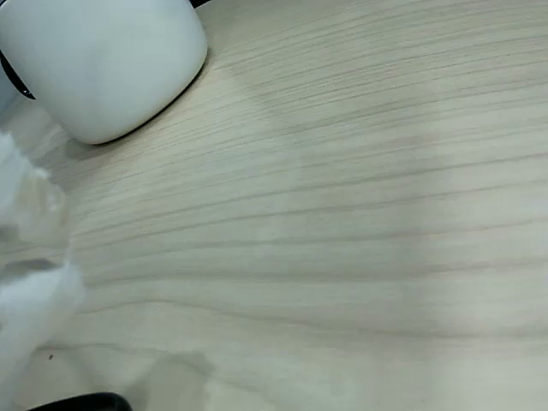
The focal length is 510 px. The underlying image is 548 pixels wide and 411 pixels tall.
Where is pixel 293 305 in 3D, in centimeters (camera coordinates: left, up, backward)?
(0.1, -1.7, -9.7)

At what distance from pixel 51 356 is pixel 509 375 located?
115mm

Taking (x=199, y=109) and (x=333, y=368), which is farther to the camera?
(x=199, y=109)

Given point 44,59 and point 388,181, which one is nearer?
point 388,181

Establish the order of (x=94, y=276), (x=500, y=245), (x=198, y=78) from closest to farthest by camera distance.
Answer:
(x=500, y=245) < (x=94, y=276) < (x=198, y=78)

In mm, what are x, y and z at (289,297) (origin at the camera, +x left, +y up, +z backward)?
(2, -16, -99)

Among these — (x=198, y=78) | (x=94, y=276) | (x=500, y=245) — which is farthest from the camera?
(x=198, y=78)

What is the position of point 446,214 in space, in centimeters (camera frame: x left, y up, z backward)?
(-2.8, 0.1, -9.3)

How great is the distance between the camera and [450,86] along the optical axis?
11.9 cm

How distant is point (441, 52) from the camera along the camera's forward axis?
0.13m

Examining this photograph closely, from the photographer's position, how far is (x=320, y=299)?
0.10m

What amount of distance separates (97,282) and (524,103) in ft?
0.40

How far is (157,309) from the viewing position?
11.5 centimetres

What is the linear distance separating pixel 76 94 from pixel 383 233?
0.14m

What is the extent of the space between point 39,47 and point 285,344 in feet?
0.46

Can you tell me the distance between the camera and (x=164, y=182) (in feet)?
0.51

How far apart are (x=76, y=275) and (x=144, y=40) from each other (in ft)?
0.30

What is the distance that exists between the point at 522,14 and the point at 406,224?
8.7cm

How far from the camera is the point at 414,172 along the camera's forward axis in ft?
0.34

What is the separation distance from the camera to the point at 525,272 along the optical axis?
0.08m

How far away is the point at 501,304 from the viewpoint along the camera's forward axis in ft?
0.25

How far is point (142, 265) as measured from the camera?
130mm
